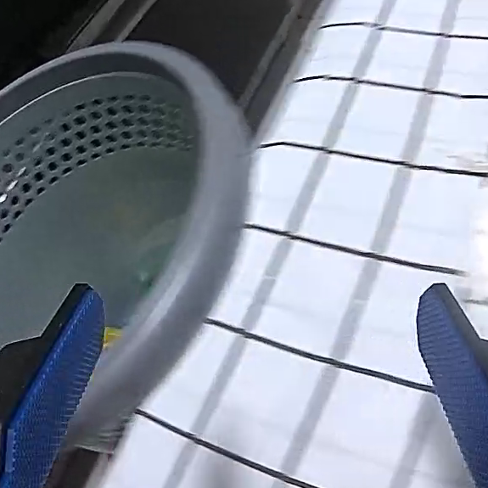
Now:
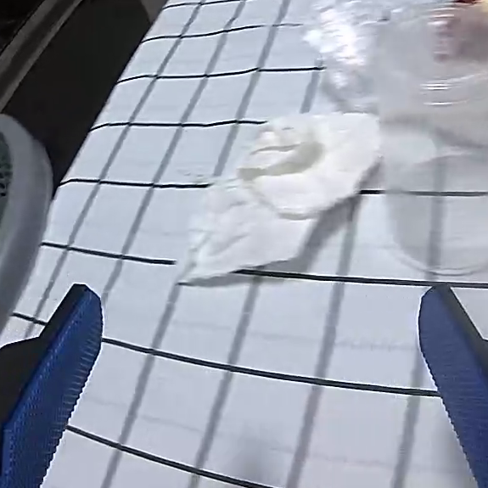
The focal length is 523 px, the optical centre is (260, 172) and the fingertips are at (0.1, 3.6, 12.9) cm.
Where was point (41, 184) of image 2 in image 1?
[237, 142]
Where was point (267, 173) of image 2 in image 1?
out of view
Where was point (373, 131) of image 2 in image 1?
out of view
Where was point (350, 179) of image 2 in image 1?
out of view
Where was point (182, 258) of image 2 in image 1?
[468, 267]
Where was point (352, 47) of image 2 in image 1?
out of view
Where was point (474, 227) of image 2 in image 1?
out of view
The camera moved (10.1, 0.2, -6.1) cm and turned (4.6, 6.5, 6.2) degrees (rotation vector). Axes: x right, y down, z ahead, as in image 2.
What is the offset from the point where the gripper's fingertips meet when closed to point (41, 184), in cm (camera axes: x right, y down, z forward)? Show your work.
Same point in image 1: (237, 142)
Lens distortion: too large to triangulate
Depth by eye ≈ 30.8 cm
Right of the camera ≈ -13.8 cm
Down from the camera ≈ 0.8 cm
Offset = (right, down, depth) − fingertips = (-13.8, 0.8, 30.8) − (0.1, 3.6, 12.9) = (-13.9, -2.8, 17.9) cm
Is that point where the fingertips would close? no
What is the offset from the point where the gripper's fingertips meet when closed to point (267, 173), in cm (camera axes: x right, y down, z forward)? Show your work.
Same point in image 1: out of view, so can't triangulate
Depth by eye ≈ 25.0 cm
Right of the camera = (x − centre x) × depth / focal length = (267 − 260) × 25.0 / 523 = 0.3 cm
Down from the camera = (y − centre y) × depth / focal length = (173 − 172) × 25.0 / 523 = 0.0 cm
Offset = (right, down, depth) − fingertips = (0.3, 0.0, 25.0) − (0.1, 3.6, 12.9) = (0.2, -3.6, 12.1) cm
Is that point where the fingertips would close? no
